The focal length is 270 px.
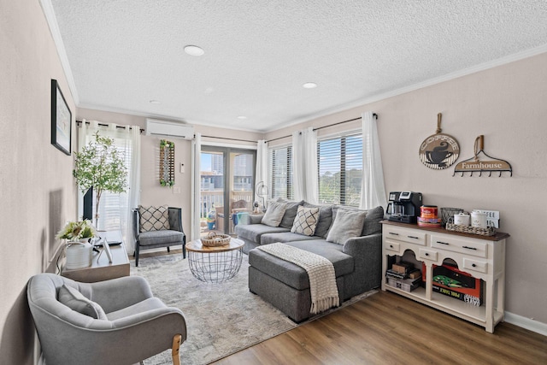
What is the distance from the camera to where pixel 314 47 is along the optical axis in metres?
2.45

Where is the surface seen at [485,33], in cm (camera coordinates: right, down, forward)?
(176, -123, 220)

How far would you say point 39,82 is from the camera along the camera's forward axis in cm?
179

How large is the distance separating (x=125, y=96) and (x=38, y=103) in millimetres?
2331

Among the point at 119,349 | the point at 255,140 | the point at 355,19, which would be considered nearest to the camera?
the point at 119,349

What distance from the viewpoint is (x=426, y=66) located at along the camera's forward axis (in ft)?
9.28

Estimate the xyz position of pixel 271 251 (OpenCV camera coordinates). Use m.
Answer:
(-0.02, 0.80, 3.06)

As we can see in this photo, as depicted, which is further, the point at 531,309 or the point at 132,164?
the point at 132,164

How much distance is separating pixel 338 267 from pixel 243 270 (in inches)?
66.1

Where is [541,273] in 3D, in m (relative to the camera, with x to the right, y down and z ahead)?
(2.44, 0.83, 2.42)

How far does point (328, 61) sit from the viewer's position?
2.75 m

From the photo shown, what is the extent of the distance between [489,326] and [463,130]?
195cm

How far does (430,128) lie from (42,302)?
379 cm

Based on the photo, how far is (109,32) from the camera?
222 centimetres

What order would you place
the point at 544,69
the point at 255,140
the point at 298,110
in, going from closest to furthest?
the point at 544,69 < the point at 298,110 < the point at 255,140

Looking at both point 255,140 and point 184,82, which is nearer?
point 184,82

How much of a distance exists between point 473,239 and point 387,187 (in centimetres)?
130

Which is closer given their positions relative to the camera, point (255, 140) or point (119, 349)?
point (119, 349)

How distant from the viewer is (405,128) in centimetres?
347

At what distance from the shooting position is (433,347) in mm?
2154

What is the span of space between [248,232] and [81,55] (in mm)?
3230

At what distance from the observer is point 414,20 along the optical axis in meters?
2.03

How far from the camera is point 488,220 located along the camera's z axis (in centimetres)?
270
